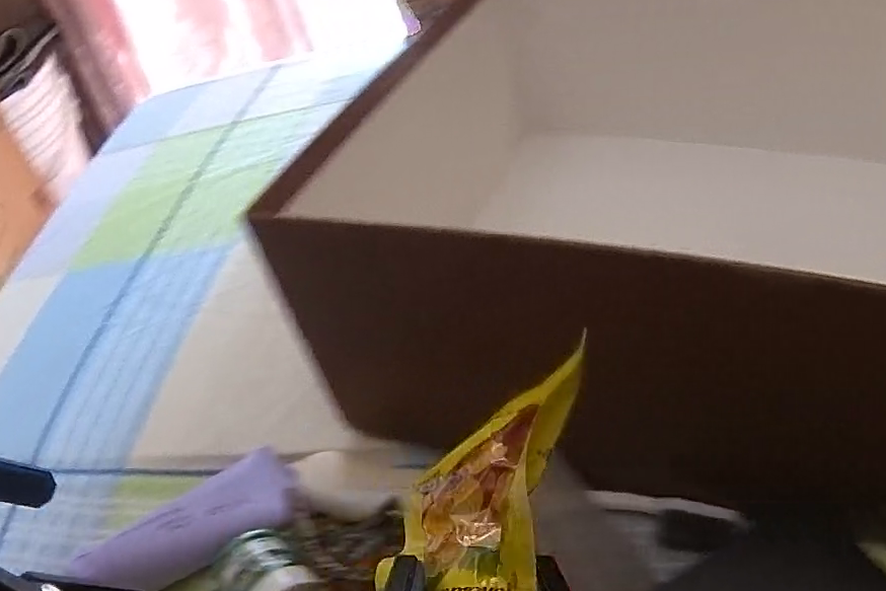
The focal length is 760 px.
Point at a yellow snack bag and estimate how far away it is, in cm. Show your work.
Pixel: (471, 534)
Edges: (404, 546), (534, 571)
Size in pixels = sqrt((534 - 404)^2 + (571 - 546)^2) = 132 px
Real size ≈ 2.1 cm
Depth = focal length * real size / size in pixels = 760 * 2.1 / 132 = 12.1 cm
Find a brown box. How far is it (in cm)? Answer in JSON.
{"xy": [882, 250], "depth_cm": 33.6}
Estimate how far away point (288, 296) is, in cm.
27.0
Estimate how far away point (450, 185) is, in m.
0.380
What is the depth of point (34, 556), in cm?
32.8
